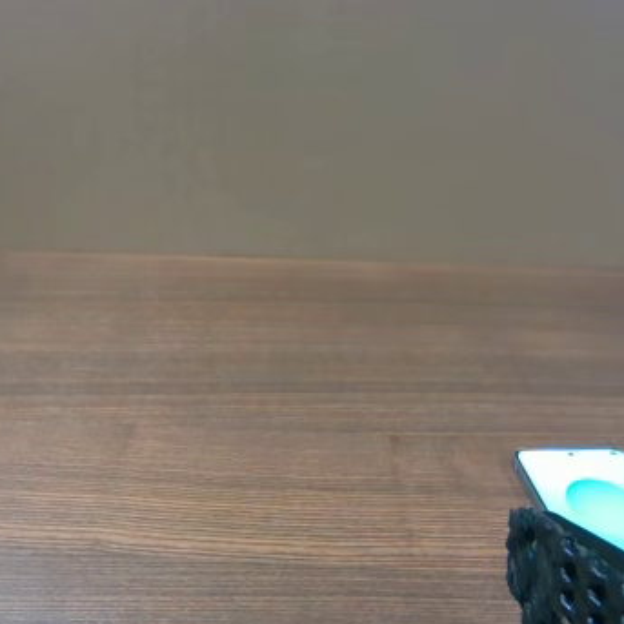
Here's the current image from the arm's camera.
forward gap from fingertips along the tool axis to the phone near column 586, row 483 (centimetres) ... 19.2
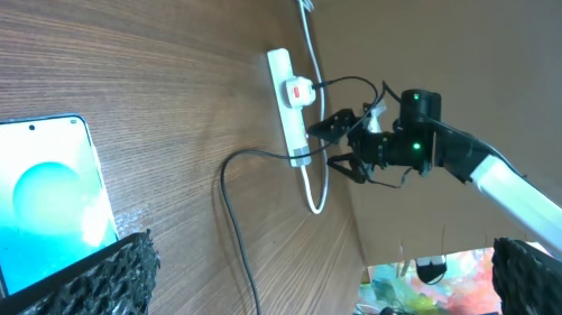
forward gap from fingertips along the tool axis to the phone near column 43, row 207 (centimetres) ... 9.1
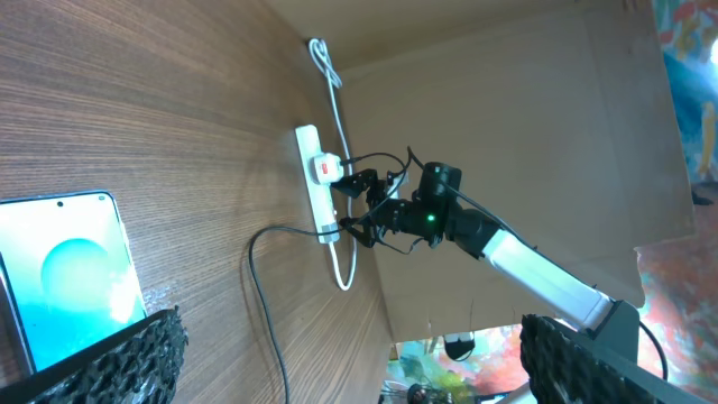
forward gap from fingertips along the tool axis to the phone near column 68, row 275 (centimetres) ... 9.3
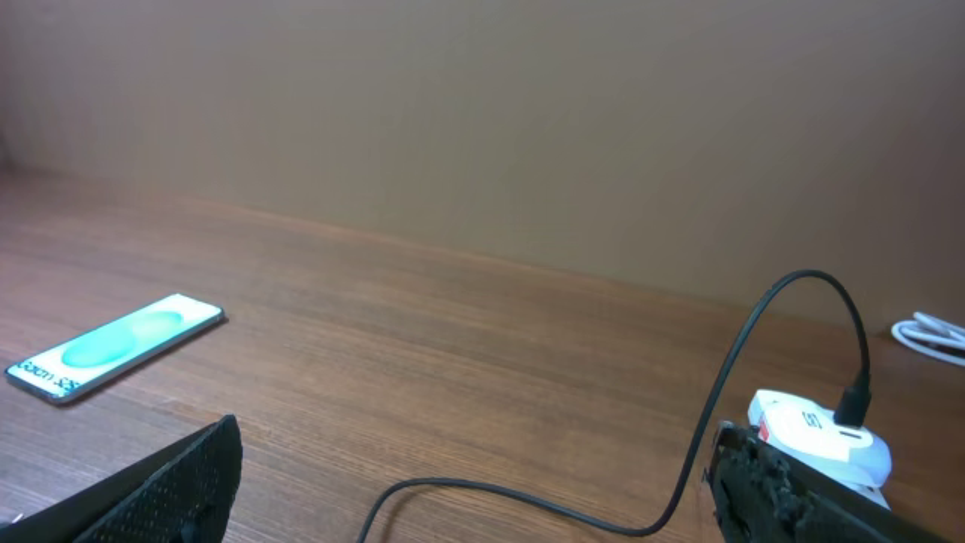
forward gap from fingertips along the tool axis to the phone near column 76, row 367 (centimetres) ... 22.8
